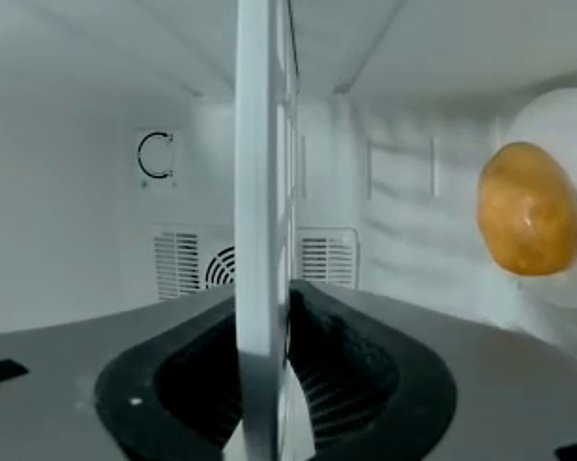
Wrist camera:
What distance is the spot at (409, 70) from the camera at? 14.7 cm
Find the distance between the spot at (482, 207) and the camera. 18.0 cm
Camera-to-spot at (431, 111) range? 22.5 cm
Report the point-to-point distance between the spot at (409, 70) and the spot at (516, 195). 10.7 cm
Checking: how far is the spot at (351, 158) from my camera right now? 24.4 cm
